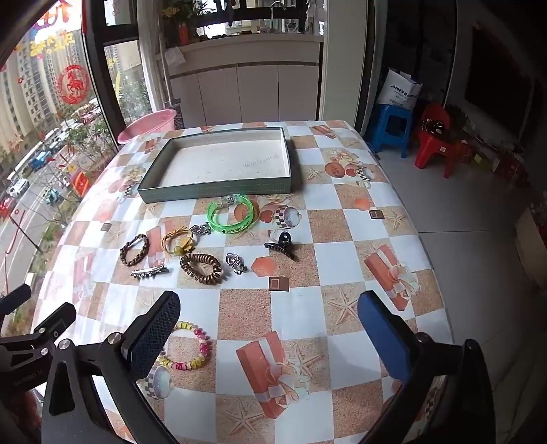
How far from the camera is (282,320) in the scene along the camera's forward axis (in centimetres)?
23.0

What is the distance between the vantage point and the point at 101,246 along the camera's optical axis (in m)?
0.30

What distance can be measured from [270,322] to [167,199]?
28.7cm

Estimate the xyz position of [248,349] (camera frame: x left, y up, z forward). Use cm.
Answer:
(2.2, -13.0, 20.9)

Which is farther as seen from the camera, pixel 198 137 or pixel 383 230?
pixel 198 137

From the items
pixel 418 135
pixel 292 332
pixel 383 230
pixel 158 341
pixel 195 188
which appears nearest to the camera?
pixel 158 341

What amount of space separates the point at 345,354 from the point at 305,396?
66mm

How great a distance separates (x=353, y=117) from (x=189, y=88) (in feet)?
3.99

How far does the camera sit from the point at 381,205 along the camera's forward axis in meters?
0.33

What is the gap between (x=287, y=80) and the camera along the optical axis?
118.4 cm

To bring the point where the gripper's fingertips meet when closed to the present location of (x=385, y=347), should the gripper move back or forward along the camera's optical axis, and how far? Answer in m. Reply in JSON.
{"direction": "back", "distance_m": 0.058}

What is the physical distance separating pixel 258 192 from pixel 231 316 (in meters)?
0.21

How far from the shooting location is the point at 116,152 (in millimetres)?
1054

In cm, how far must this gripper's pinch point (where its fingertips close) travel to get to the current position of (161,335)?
7.1

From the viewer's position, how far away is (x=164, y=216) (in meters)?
0.34

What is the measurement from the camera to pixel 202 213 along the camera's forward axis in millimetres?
340

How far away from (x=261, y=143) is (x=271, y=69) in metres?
1.11

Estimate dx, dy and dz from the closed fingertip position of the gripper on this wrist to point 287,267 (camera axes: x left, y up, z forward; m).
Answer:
(-0.025, -0.009, 0.144)

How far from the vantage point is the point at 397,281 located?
0.25m

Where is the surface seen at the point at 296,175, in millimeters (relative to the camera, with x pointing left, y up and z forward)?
(-55, 113, 394)

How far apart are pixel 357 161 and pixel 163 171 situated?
0.44 m

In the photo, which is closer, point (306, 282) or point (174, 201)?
point (306, 282)

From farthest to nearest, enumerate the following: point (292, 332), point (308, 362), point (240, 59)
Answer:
point (240, 59)
point (292, 332)
point (308, 362)

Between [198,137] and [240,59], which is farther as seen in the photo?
[240,59]

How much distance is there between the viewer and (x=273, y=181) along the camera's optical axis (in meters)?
0.34

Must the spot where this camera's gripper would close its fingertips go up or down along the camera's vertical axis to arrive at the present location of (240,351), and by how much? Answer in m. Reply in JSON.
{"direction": "down", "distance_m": 0.096}

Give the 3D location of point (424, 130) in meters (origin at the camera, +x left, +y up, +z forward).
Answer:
(-1.287, 0.847, 1.210)
